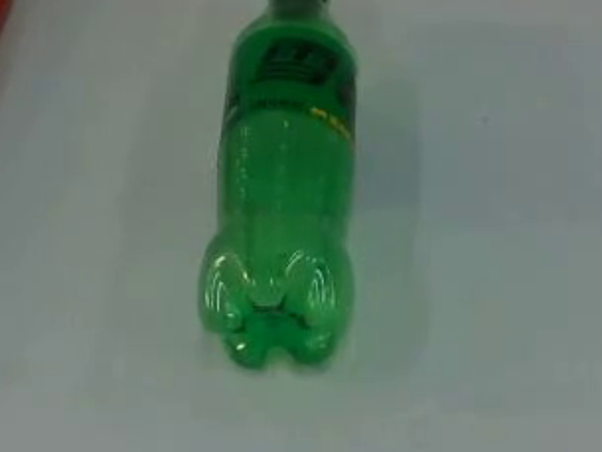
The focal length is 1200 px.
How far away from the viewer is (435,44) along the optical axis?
0.634m

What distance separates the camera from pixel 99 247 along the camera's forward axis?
53.8 cm

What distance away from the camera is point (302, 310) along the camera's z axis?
0.457 meters

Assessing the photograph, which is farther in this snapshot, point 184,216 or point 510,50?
point 510,50

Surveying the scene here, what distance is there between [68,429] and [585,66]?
0.319m

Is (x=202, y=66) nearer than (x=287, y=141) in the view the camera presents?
No

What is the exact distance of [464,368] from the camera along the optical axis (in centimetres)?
48.4

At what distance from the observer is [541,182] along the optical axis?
55.9 cm

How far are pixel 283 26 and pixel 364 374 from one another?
0.166 meters

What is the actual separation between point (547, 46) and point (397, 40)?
0.248 feet

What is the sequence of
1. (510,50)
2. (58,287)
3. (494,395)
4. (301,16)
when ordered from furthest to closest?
(510,50) > (301,16) > (58,287) > (494,395)

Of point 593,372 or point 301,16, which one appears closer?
point 593,372

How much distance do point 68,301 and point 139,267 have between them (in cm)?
3.5

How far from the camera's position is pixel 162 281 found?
52.2 cm

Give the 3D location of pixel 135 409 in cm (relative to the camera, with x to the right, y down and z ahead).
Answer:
(-6.6, 7.3, 47.3)

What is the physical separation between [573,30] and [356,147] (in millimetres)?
141

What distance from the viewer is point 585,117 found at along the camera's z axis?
1.933 ft

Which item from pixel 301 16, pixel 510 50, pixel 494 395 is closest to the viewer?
pixel 494 395

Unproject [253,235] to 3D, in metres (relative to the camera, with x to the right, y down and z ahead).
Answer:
(-0.018, 0.004, 0.467)

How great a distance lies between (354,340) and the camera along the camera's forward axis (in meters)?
0.495

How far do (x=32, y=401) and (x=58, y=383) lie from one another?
13 mm

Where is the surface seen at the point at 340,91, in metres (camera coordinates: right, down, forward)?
(0.017, -0.058, 0.529)

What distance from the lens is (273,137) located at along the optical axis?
1.634 feet
